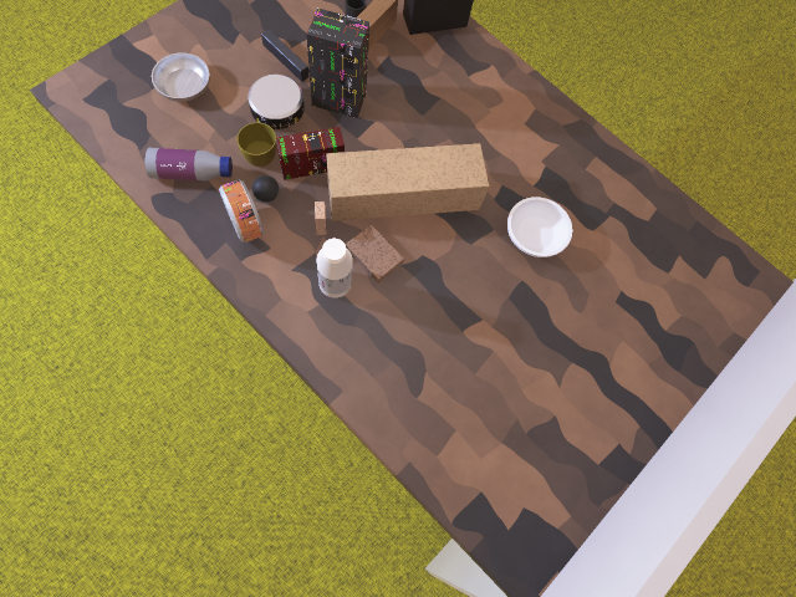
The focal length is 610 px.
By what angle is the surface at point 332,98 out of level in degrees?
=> 90
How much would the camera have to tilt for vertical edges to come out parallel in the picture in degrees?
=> 69
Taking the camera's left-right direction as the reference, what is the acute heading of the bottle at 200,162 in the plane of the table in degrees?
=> 0
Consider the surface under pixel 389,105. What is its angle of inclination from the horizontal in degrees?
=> 0
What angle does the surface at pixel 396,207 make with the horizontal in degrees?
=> 90
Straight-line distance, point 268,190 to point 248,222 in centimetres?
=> 7.9
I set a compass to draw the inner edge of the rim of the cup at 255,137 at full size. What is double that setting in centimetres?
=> 5.5
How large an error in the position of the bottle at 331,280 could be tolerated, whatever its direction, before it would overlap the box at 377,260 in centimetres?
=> 2.2
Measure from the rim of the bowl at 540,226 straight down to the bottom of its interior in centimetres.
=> 2.2
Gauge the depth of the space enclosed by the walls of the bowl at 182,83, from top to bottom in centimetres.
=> 2.0
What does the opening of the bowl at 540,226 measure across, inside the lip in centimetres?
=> 8.9
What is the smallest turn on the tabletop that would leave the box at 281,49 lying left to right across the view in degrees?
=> 46
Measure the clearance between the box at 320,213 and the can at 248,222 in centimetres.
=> 7.3
